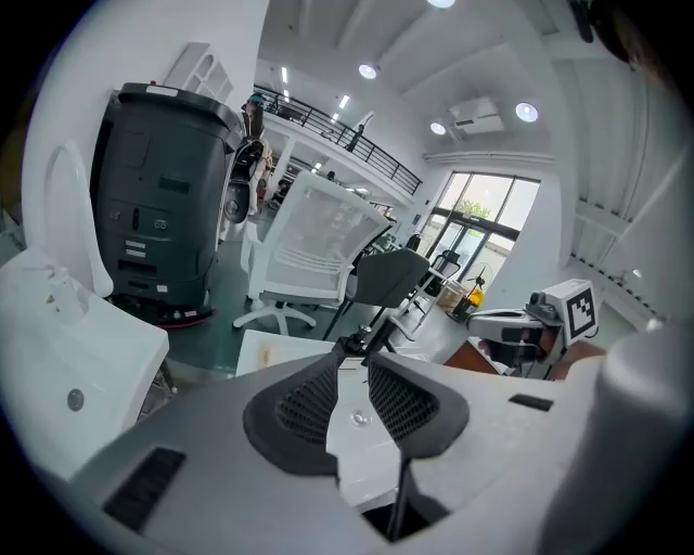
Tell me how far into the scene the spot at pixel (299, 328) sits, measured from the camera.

about 1.068 m

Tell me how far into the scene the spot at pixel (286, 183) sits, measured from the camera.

about 4.536 m

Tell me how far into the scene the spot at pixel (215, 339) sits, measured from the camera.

about 0.668 m

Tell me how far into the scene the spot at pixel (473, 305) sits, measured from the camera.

about 3.331 m

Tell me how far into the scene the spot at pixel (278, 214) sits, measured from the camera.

about 0.530 m

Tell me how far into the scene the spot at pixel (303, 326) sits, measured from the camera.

about 1.102 m

